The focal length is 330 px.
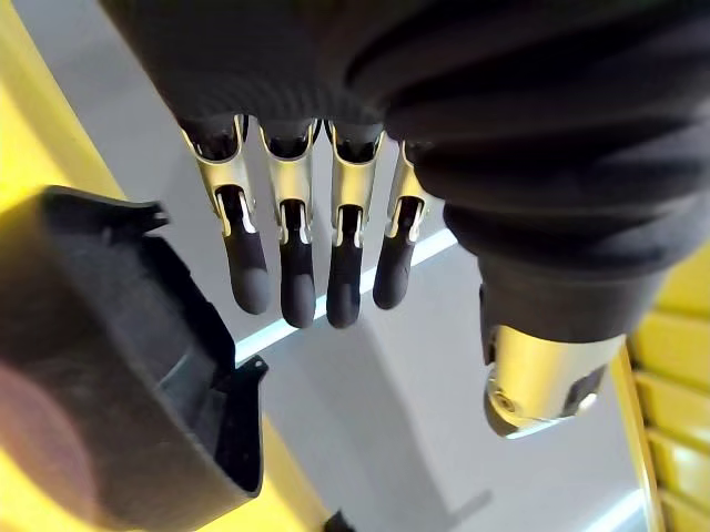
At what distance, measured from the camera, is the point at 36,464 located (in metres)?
0.11

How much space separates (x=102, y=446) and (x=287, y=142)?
12.4cm

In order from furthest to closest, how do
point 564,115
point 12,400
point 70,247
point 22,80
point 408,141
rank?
point 22,80, point 70,247, point 12,400, point 408,141, point 564,115

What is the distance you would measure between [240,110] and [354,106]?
0.03 metres

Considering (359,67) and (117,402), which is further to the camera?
(117,402)

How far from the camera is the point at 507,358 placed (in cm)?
11.7

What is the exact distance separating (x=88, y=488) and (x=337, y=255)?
12.2 cm

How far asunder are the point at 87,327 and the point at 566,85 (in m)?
0.14

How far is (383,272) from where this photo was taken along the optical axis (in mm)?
142

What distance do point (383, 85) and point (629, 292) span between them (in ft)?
0.20

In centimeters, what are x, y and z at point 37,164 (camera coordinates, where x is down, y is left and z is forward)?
(-7.7, 22.2, 22.7)

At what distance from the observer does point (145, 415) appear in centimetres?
12.2

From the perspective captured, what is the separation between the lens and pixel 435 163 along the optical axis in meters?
0.07

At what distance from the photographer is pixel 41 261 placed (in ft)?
0.35

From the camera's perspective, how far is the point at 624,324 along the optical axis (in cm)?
7.6

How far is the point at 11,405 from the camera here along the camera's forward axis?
4.16 inches

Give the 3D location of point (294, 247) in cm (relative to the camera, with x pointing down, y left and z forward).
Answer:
(-1.3, 3.0, 14.6)

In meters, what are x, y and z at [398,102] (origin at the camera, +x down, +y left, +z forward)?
(-0.033, -0.007, 0.063)

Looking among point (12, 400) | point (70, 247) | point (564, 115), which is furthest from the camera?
point (70, 247)

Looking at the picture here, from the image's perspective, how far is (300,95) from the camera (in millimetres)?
70

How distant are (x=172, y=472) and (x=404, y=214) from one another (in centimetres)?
13.5

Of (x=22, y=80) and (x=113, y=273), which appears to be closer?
(x=113, y=273)

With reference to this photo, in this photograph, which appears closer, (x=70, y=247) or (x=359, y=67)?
(x=359, y=67)
